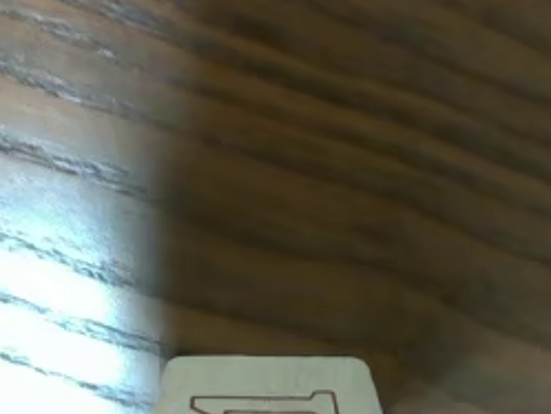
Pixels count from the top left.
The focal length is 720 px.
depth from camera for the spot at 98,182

9.8 cm

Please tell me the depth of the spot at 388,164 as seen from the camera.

9.9 cm

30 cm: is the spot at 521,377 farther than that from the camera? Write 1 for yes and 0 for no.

0

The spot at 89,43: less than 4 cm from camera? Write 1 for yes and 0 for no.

0

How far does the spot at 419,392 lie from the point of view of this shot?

10.8 cm

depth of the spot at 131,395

10.6 cm

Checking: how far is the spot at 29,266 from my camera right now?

10.1 cm

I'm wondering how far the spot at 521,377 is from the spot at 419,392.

1.5 cm

